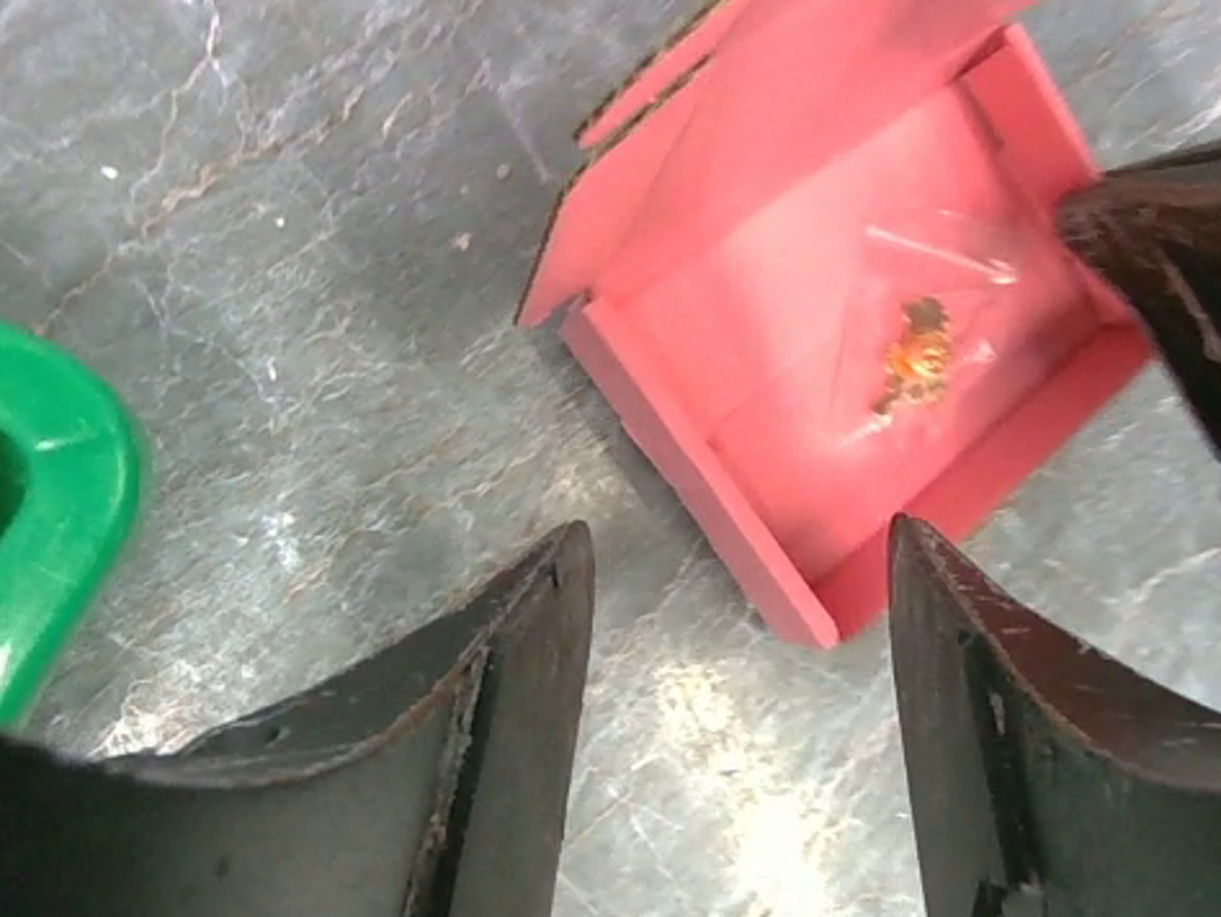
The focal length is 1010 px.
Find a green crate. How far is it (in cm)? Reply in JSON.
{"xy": [34, 449], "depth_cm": 12.1}
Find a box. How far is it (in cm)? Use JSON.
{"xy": [853, 96], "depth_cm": 20.2}
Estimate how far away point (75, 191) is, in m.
0.18
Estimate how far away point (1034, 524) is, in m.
0.25
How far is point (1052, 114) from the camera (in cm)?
23.6
